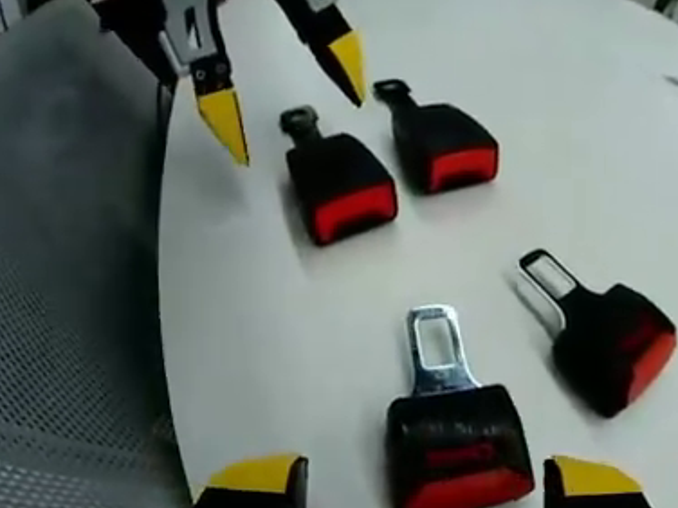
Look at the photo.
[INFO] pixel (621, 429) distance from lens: 12 centimeters
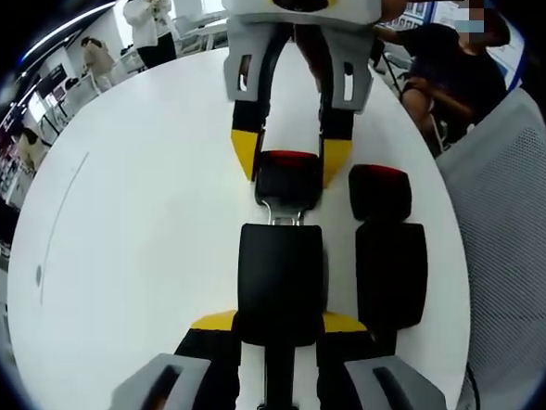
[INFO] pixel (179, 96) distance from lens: 27 centimeters
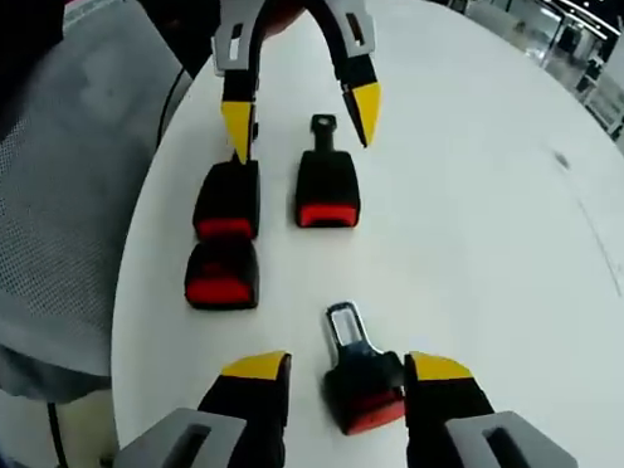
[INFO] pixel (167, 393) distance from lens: 15 centimeters
